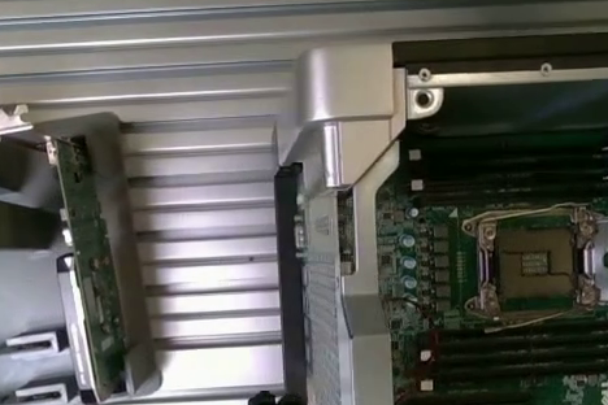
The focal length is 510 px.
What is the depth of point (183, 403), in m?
0.378
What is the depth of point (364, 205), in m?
0.224
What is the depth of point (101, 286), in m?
0.324
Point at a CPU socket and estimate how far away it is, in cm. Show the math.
Location: (541, 262)
Opposite edges: (479, 266), (602, 259)
Span in the image = sqrt((602 - 479)**2 + (266 - 259)**2) = 123 px
True span ~ 8.4 cm
Depth = focal length * true span / span in the image = 510 * 8.4 / 123 = 34.8 cm
